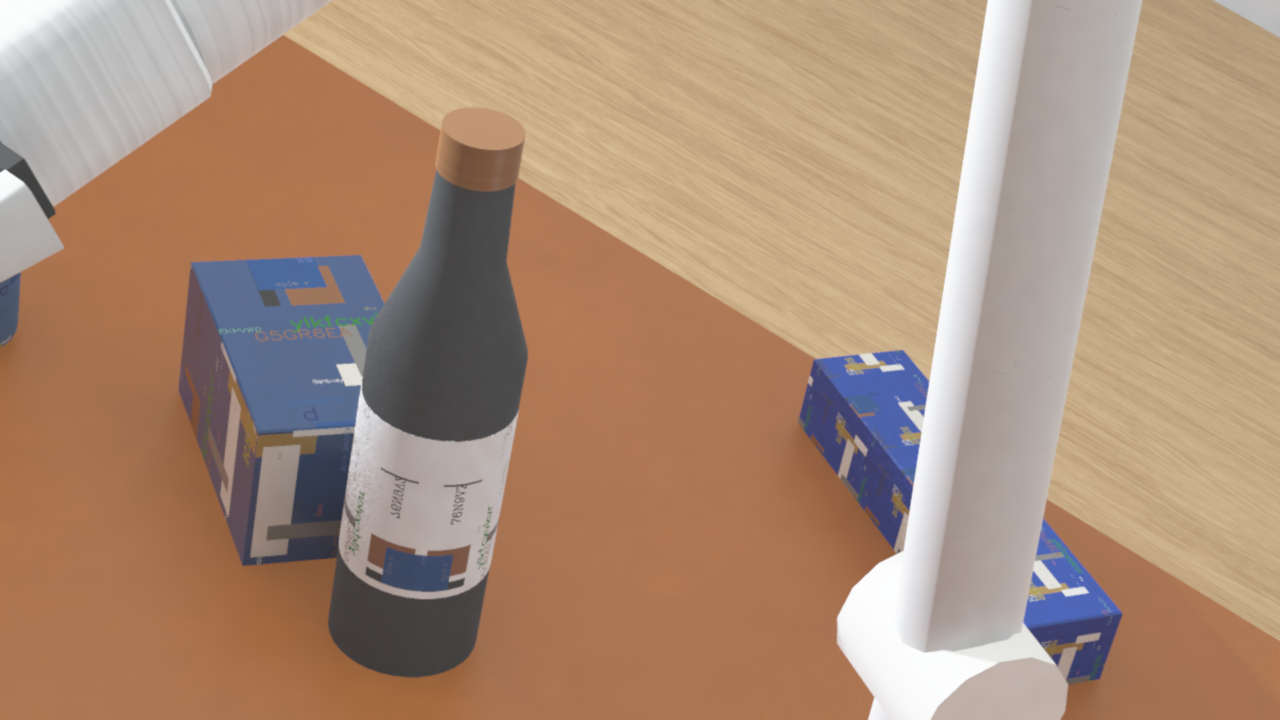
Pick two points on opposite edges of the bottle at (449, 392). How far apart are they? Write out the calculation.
True size ~ 5.9 cm
Endpoints: (362, 380), (519, 403)
Size in pixels = sqrt((519 - 362)**2 + (403 - 380)**2) = 159 px
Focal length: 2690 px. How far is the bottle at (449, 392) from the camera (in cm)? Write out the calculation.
Distance from the camera = focal length * true size / size in pixels = 2690 * 5.9 / 159 = 99.8 cm
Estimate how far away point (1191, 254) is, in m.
3.087
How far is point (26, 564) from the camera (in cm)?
107.2
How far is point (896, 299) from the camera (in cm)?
289.0
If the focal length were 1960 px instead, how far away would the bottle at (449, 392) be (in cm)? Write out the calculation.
Distance from the camera = focal length * true size / size in pixels = 1960 * 5.9 / 159 = 72.7 cm
